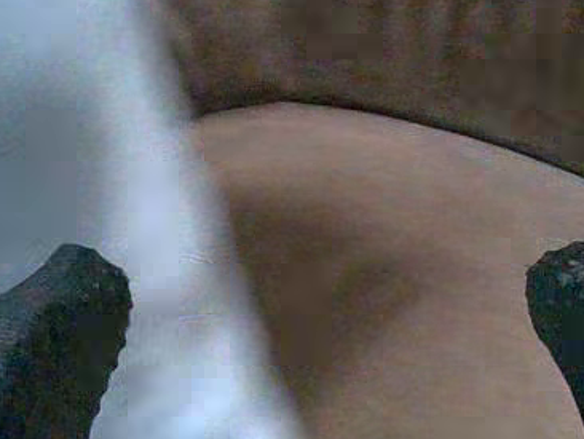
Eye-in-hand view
camera depth of the surface at <406, 211>:
492 mm
distance from camera to the surface at <55, 267>:
97 mm
depth at the surface at <364, 77>:
555 mm
depth at the surface at <572, 72>:
478 mm
range the surface at <572, 72> to the surface at <463, 3>:
95 mm
the surface at <463, 3> z distance from camera:
483 mm
Euclidean the surface at <492, 48>–the surface at <364, 77>:
109 mm
